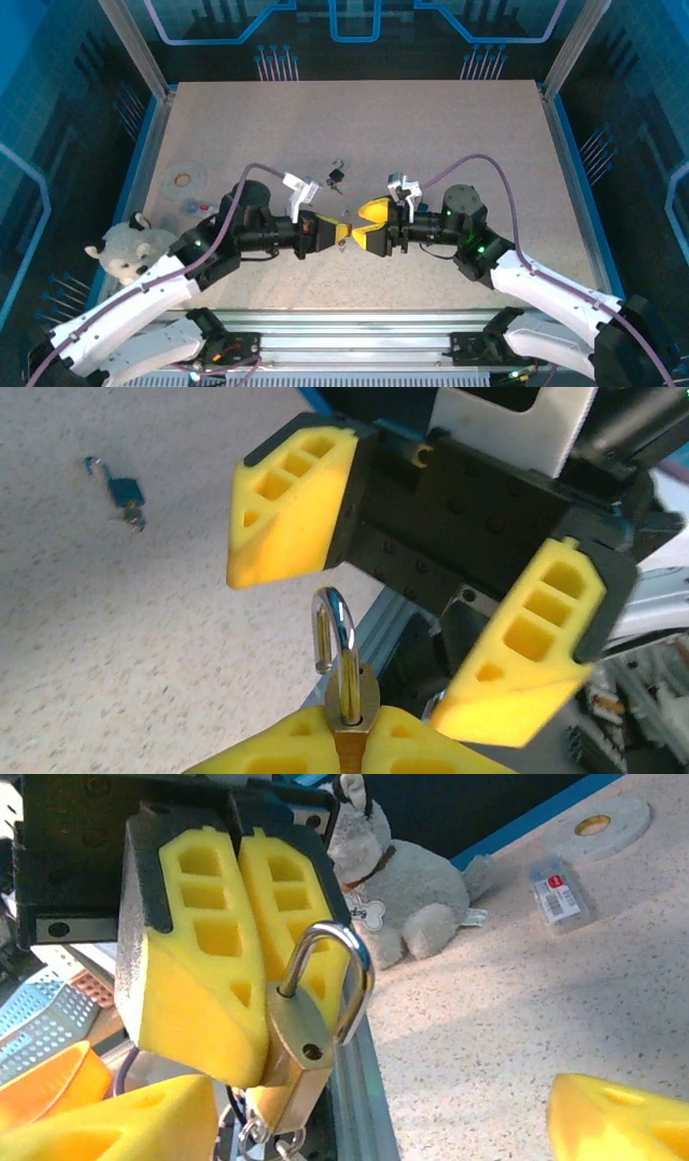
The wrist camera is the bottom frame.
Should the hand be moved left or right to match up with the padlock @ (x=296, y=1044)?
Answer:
Easy: left.
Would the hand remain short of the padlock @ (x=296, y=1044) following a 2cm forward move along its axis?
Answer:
No
